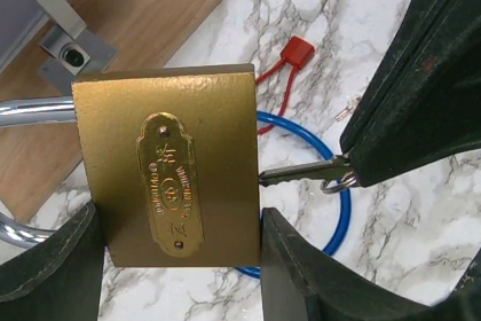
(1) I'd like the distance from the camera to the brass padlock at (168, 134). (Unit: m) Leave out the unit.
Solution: 0.122
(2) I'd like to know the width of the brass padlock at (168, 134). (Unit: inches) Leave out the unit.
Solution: 1.9
